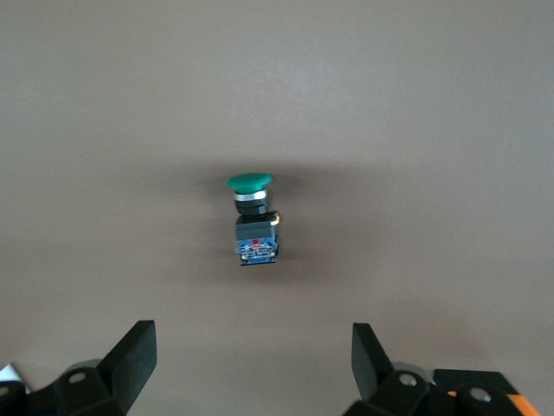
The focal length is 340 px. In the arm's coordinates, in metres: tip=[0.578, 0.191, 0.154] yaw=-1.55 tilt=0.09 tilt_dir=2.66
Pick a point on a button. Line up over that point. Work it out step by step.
Button: pixel (254, 221)
Spot straight below the gripper: (272, 247)
Offset right in the picture: about -0.015 m
Offset up in the picture: about 0.024 m
Picture right, in the arm's axes = (cos(yaw), sin(yaw)) = (cos(-1.55), sin(-1.55)) = (0.021, -1.000)
Picture up, in the arm's axes = (-sin(yaw), cos(yaw)) = (1.000, 0.021)
Move = offset right * picture right + offset up * picture up = -0.015 * (0.021, -1.000) + 0.024 * (1.000, 0.021) = (0.024, 0.016) m
Goal = tip + move = (0.578, 0.191) + (0.024, 0.016) = (0.602, 0.207) m
Distance to move = sqrt(0.024^2 + 0.016^2) = 0.029 m
Lined up to begin with (within 0.02 m)? 0.029 >= 0.02, so no
